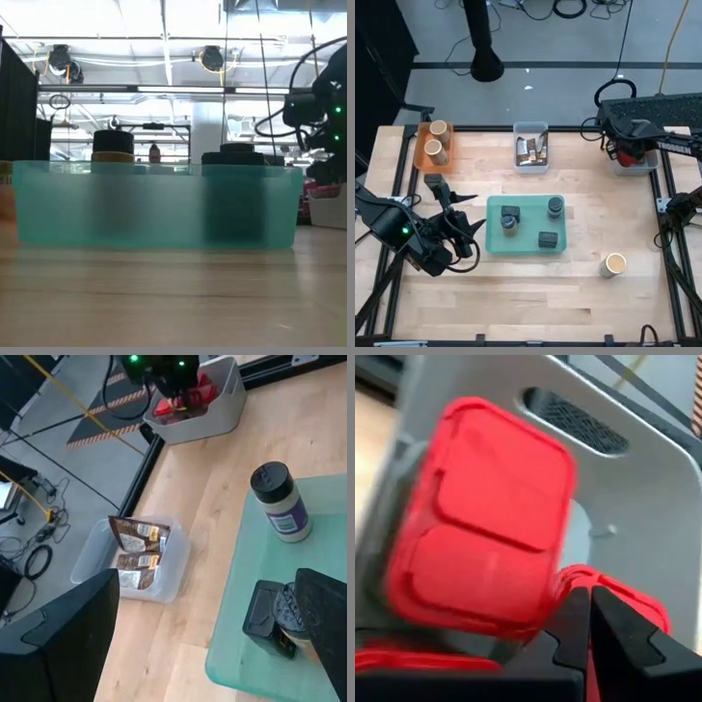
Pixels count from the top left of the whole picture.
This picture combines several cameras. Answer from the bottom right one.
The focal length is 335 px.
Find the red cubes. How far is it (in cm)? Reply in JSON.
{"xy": [485, 519], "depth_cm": 8.9}
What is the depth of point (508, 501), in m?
0.093
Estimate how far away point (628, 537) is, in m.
0.186
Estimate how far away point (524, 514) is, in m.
0.095
